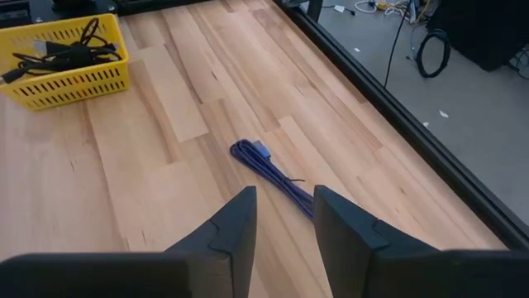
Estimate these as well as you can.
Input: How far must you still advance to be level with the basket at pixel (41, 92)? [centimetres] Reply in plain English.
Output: 23.7 centimetres from the fingertips.
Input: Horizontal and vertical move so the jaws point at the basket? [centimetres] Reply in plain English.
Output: Shift it 28.4 centimetres to the left and 0.7 centimetres up.
